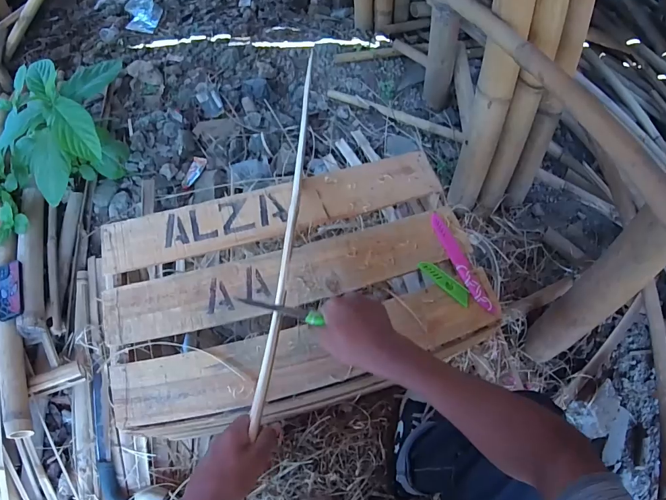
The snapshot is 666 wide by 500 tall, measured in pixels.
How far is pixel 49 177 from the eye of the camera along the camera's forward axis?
2.930 ft

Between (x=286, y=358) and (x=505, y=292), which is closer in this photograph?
(x=286, y=358)

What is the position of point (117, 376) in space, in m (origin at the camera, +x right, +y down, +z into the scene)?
(-0.295, 0.190, 0.512)

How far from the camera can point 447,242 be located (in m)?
0.67

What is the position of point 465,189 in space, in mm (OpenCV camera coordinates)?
(364, -151, 1071)

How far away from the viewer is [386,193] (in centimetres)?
71.6

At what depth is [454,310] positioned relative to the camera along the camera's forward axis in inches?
24.37

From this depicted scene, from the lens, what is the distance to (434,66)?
4.225 ft

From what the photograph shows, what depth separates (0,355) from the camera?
2.405 feet

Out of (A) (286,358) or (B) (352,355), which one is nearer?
(B) (352,355)

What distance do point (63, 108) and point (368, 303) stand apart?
921 mm

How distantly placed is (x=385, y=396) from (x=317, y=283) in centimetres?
43.5

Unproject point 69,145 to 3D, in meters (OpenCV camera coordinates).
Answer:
(-0.658, -0.258, 0.865)

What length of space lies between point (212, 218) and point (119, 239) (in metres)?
0.16

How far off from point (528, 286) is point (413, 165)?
564 mm

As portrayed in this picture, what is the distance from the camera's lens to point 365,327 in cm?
46.8

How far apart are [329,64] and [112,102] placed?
0.87m

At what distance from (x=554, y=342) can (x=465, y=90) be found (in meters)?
0.88

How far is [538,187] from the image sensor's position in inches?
51.59

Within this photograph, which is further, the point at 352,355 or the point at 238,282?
the point at 238,282

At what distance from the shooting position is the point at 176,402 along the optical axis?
1.679ft

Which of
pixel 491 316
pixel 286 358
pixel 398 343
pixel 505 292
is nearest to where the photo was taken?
pixel 398 343

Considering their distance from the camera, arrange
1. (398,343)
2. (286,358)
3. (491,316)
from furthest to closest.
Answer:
(491,316), (286,358), (398,343)
